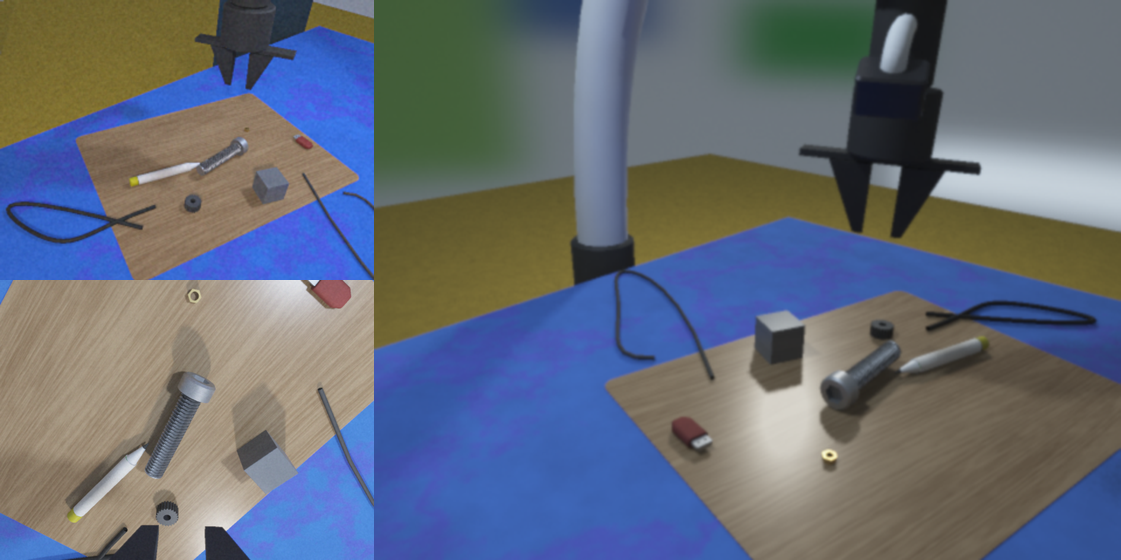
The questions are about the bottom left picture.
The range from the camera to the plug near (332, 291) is 22.4cm.
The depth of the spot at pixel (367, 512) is 33.1cm.
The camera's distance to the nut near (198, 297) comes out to 22.8cm.
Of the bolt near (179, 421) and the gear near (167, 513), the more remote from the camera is the gear.
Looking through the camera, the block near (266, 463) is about 25.6cm away.
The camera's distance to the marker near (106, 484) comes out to 28.9cm.
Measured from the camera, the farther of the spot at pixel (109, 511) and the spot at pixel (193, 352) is the spot at pixel (109, 511).
